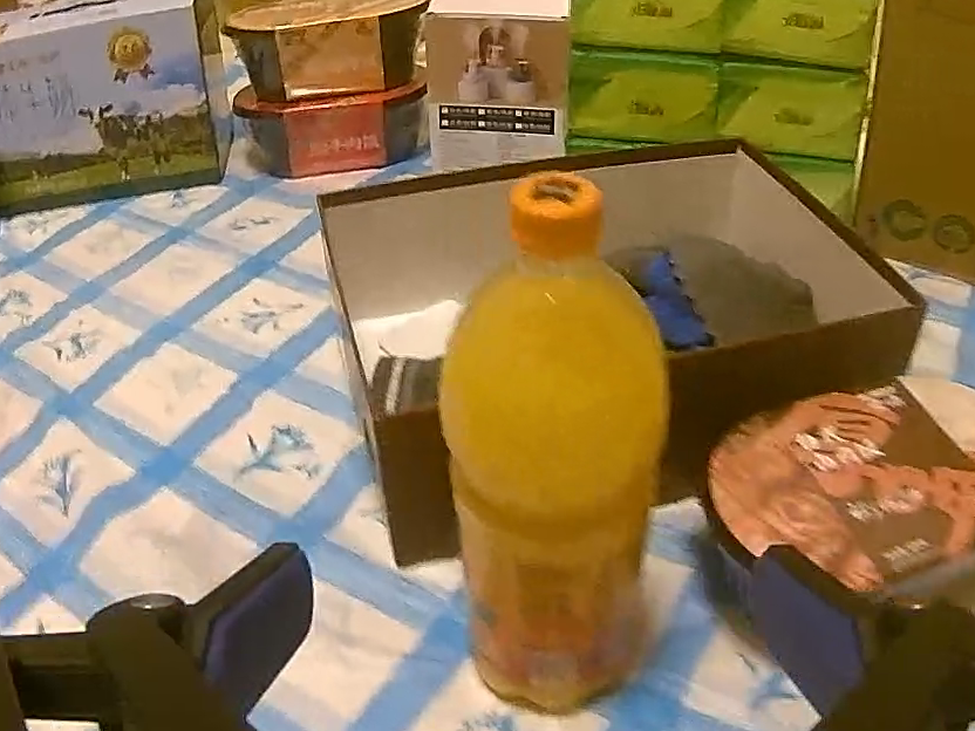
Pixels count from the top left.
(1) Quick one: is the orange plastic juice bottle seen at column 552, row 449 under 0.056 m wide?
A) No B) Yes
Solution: A) No
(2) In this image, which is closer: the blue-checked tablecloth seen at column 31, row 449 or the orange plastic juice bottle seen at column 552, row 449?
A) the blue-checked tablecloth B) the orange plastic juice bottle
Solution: B) the orange plastic juice bottle
